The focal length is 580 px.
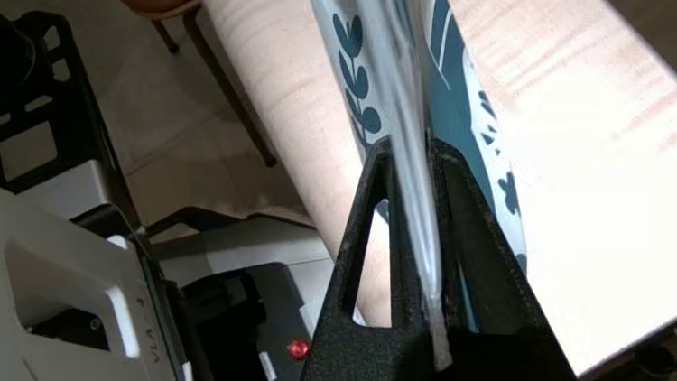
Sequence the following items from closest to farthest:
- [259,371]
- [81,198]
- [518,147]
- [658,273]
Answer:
[658,273] → [518,147] → [81,198] → [259,371]

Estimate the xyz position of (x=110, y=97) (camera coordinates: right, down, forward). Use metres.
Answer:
(-0.534, -0.220, 1.393)

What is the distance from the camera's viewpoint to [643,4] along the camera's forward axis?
1.056 feet

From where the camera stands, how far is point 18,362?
1.048 feet

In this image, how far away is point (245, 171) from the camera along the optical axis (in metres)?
1.224

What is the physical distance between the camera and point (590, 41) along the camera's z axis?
1.053 feet

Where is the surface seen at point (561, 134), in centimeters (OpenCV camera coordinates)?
(12.1, -3.0, 30.7)

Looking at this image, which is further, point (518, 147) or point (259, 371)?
point (259, 371)

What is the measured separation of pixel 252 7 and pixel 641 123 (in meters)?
0.251

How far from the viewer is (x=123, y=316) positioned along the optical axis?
0.478 metres

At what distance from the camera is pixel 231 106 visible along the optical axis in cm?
126.3

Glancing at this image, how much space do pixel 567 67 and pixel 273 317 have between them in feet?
2.070

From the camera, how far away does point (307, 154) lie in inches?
13.58

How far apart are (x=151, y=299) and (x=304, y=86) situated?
0.927ft

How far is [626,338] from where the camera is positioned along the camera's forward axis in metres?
0.266

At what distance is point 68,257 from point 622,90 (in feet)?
1.260

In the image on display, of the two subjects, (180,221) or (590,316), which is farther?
(180,221)

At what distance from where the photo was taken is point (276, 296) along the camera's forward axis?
2.831 feet

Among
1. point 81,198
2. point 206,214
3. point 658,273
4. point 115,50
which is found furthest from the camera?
point 115,50

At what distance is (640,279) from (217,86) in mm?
1157

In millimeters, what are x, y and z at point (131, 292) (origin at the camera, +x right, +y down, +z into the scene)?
(-173, 86, 501)

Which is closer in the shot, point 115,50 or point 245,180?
point 245,180

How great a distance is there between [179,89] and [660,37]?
46.22 inches
